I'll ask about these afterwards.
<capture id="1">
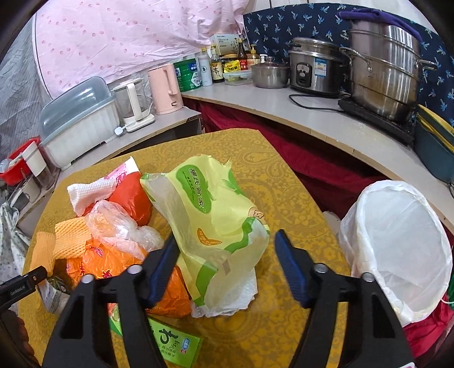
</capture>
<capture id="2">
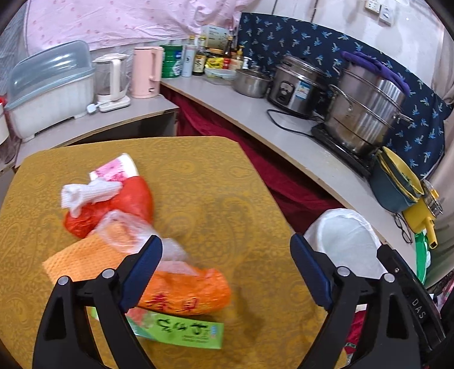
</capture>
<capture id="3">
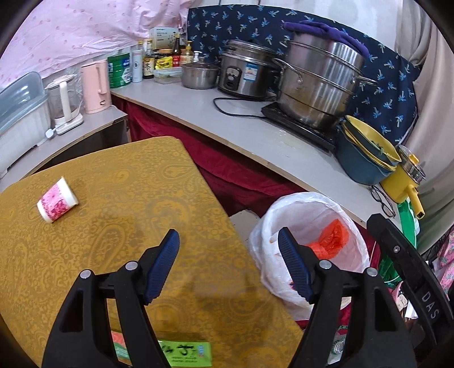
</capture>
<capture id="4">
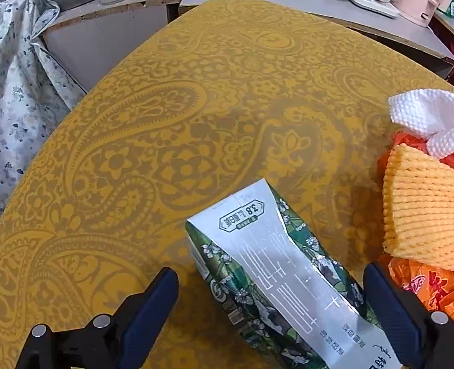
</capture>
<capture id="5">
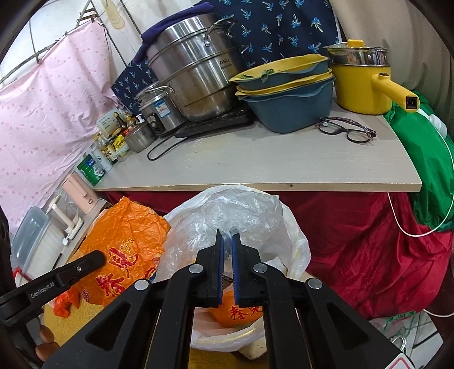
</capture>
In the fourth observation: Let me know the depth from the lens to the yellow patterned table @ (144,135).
191 millimeters
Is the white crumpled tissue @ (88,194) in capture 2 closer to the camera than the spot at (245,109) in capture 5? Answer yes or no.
Yes
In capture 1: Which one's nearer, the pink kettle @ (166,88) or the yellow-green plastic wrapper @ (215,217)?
The yellow-green plastic wrapper
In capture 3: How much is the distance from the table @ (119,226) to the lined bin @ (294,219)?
374 millimeters
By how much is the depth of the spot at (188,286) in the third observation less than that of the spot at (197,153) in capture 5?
243 millimeters
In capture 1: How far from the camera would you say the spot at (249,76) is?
740 millimeters
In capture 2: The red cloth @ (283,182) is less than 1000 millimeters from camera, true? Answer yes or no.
Yes
